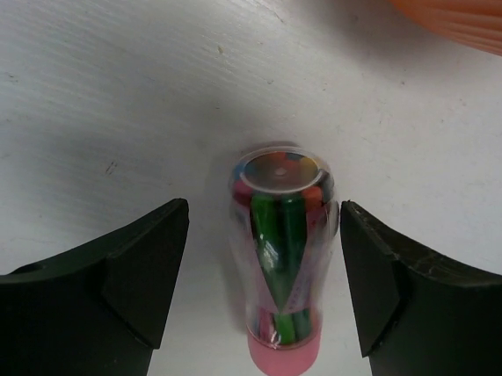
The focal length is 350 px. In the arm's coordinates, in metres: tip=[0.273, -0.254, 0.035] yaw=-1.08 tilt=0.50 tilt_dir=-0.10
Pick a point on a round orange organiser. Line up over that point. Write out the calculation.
Round orange organiser: at (497, 3)
Going straight down, the gripper lands at: (262, 207)
Gap right in the picture ≈ 0.041 m
Gap up in the picture ≈ 0.081 m
Picture right, in the arm's axes = (cos(yaw), sin(yaw)) = (cos(-1.08), sin(-1.08)) = (0.471, -0.882)
Picture up, in the arm's axes = (-sin(yaw), cos(yaw)) = (0.882, 0.471)
Move = gap right * picture right + gap up * picture up = 0.041 * (0.471, -0.882) + 0.081 * (0.882, 0.471) = (0.091, 0.002) m
New position = tip + move = (0.273, -0.254) + (0.091, 0.002) = (0.364, -0.252) m
Length of the move = sqrt(0.091^2 + 0.002^2) = 0.091 m
Lined up to begin with (within 0.02 m)? 0.091 >= 0.02, so no
